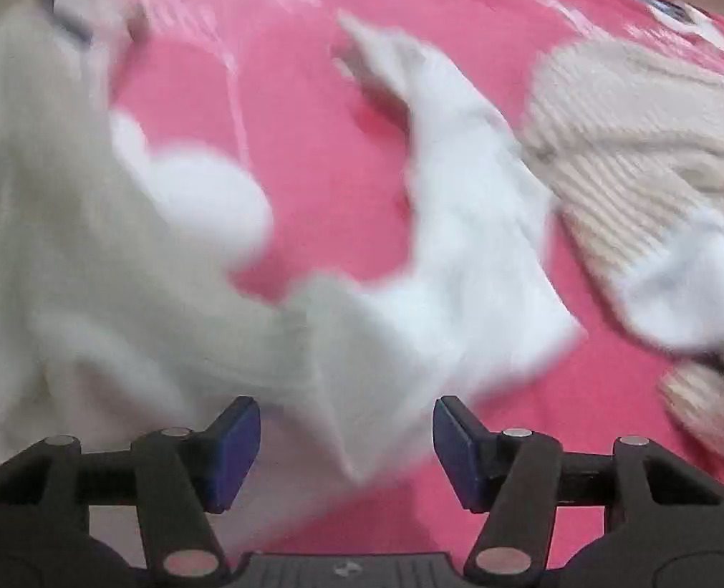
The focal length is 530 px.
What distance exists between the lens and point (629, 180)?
0.349 metres

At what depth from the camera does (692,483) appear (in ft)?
0.236

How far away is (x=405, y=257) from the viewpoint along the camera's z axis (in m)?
0.286

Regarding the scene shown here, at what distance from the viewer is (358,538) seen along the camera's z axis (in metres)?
0.204

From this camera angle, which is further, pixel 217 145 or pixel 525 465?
pixel 217 145

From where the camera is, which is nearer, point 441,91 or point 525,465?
point 525,465

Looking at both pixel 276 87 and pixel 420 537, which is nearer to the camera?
pixel 420 537

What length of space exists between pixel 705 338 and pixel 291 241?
26.9 centimetres

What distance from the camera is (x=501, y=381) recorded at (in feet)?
0.818

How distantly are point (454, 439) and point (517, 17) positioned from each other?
52.2cm

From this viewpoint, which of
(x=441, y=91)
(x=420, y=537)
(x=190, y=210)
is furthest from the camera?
(x=441, y=91)

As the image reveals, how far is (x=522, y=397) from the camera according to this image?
276 mm

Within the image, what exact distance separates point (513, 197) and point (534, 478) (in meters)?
0.267

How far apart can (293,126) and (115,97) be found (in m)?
0.128

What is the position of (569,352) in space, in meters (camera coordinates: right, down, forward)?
(0.124, 0.035, 0.298)

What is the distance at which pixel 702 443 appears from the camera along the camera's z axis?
270mm

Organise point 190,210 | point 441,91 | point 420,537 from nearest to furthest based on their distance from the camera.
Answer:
1. point 420,537
2. point 190,210
3. point 441,91

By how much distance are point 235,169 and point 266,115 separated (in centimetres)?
5.6

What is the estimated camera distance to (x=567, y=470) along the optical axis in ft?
0.280

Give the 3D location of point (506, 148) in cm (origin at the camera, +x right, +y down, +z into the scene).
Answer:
(10.1, -10.0, 34.8)

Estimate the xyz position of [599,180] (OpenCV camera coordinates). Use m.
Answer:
(0.173, -0.080, 0.351)

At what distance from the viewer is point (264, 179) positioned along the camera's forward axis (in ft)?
0.985

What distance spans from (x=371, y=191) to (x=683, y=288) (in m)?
0.217
